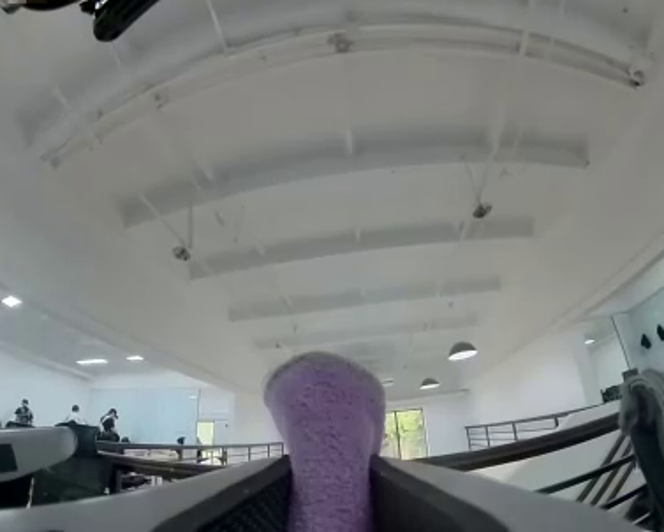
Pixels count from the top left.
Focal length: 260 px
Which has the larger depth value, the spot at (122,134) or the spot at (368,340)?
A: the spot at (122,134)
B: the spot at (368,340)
B
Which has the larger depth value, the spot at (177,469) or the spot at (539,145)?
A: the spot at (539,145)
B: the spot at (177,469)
A
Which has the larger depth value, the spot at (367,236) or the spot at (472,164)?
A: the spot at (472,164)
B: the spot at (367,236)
B
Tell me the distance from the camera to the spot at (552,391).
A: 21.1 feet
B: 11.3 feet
B
